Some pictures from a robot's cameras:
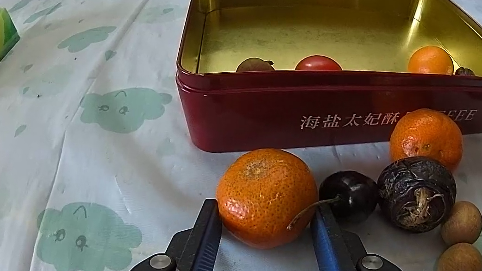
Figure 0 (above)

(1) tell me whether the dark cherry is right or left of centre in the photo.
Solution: right
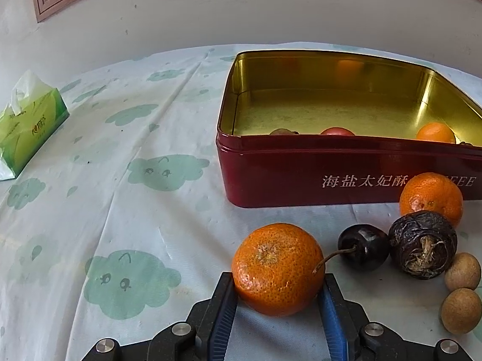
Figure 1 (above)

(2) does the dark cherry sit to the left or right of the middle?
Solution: right
